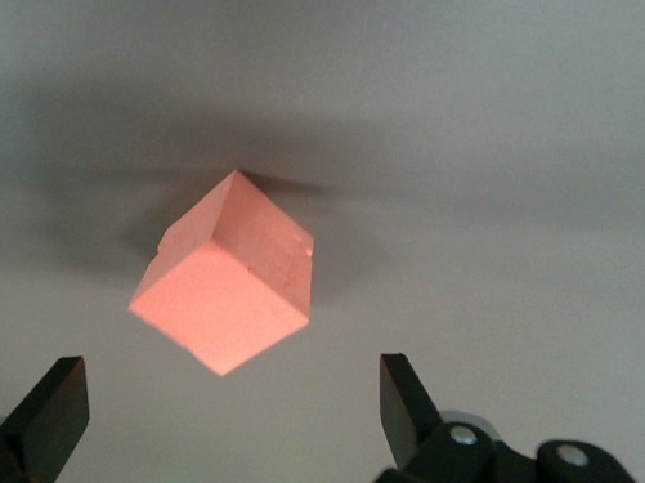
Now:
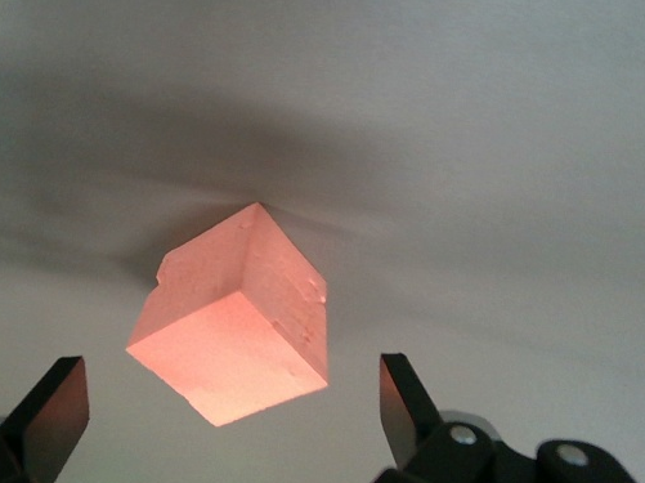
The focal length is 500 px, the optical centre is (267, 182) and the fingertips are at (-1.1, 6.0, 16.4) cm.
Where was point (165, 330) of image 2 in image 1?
[159, 285]
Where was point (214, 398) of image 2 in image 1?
[212, 346]
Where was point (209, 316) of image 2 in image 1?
[192, 267]
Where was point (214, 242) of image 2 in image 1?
[200, 208]
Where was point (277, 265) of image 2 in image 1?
[256, 222]
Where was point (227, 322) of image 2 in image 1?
[208, 271]
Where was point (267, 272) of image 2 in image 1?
[244, 227]
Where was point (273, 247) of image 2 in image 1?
[253, 208]
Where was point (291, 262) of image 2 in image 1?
[273, 220]
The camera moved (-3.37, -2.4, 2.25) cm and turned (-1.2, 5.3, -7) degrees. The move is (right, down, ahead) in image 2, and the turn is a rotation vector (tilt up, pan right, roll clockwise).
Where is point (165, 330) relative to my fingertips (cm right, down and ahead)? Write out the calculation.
In image 1: (159, 285)
Lens distortion: small
With the camera's turn undone = (159, 285) rotated by (1.2, -5.3, 7) degrees = (99, 260)
Disparity in y = 260 - 330 = -70 px
Pixels from centre = 260 - 182 = 78 px
Depth = (focal length * move down - pixels from centre * move ahead) / disparity = (500 * (-2.4) - 78 * 2.25) / (-70) = (-1200 - 175.5) / (-70) = -1375.5 / (-70) = 19.6 cm
Right of the camera = (x - centre x) * depth / focal length = (165 - 267) * 19.6 / 500 = -4.0 cm
Down from the camera = (y - centre y) * depth / focal length = (330 - 182) * 19.6 / 500 = 5.8 cm
Offset = (right, down, depth) - fingertips = (-4.0, 5.8, 19.6) - (-1.1, 6.0, 16.4) = (-2.9, -0.2, 3.2) cm
Between the fingers? no
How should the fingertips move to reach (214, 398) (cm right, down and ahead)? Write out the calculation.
In image 1: (212, 346)
Lens distortion: small
With the camera's turn undone = (212, 346) rotated by (1.2, -5.3, 7) degrees = (146, 326)
Disparity in y = 326 - 398 = -72 px
Pixels from centre = 326 - 182 = 144 px
Depth = (focal length * move down - pixels from centre * move ahead) / disparity = (500 * (-2.4) - 144 * 2.25) / (-72) = (-1200 - 324) / (-72) = -1524 / (-72) = 21.2 cm
Right of the camera = (x - centre x) * depth / focal length = (214 - 267) * 21.2 / 500 = -2.2 cm
Down from the camera = (y - centre y) * depth / focal length = (398 - 182) * 21.2 / 500 = 9.2 cm
Offset = (right, down, depth) - fingertips = (-2.2, 9.2, 21.2) - (-1.1, 6.0, 16.4) = (-1.1, 3.2, 4.8) cm
Between the fingers? no
